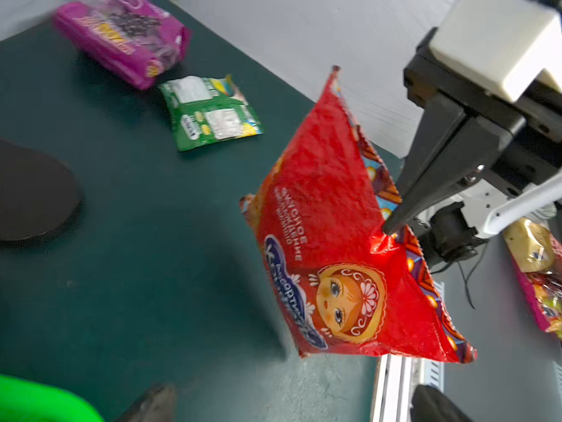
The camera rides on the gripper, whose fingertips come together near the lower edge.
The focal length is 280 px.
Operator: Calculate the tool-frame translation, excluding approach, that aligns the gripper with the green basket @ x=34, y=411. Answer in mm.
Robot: left 190 mm, then down 109 mm
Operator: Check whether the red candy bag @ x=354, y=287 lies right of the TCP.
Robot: yes
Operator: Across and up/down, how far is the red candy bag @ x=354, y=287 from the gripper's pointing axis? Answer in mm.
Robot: right 51 mm, then down 49 mm
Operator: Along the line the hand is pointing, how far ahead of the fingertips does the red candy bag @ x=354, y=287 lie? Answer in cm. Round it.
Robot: 13 cm
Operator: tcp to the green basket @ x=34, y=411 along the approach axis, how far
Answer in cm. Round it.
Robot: 7 cm
